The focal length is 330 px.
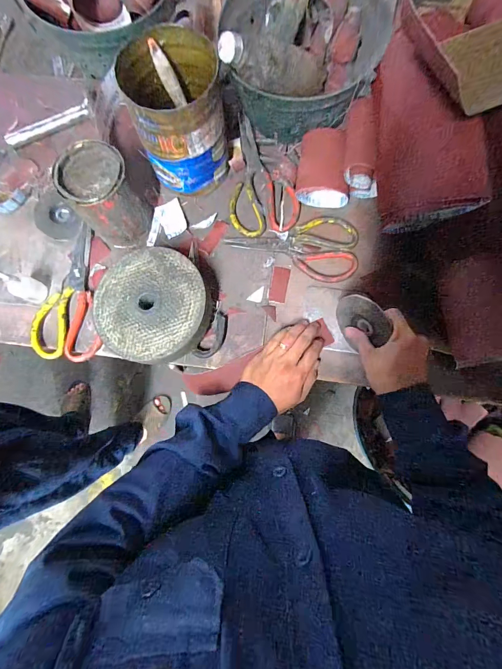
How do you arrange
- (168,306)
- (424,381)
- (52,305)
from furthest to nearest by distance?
1. (52,305)
2. (168,306)
3. (424,381)

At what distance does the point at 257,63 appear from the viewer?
41.4 centimetres

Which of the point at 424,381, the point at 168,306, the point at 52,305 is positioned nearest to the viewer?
the point at 424,381

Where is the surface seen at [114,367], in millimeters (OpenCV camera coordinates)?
(-592, 142, 1422)

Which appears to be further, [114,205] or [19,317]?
[19,317]

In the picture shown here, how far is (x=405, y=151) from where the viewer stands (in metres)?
0.436

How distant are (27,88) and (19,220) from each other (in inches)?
10.43

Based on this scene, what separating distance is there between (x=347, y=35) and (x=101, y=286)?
0.541 metres

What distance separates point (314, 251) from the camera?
525mm

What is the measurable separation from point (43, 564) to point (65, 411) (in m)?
1.301

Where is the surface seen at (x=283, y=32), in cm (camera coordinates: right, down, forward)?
(4.9, -45.2, 48.9)

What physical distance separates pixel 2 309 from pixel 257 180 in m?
0.468

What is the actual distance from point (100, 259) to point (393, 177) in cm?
46.3

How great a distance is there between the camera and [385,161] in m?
0.453

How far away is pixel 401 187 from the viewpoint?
0.457m

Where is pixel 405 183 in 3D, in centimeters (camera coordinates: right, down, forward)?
(21.4, -20.9, 45.2)

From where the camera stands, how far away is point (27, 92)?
59.6 centimetres

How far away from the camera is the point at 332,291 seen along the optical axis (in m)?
0.515

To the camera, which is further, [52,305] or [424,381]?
[52,305]

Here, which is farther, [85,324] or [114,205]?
[85,324]

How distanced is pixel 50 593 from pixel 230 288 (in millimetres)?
401

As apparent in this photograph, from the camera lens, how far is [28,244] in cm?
53.9

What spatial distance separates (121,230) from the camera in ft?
1.594
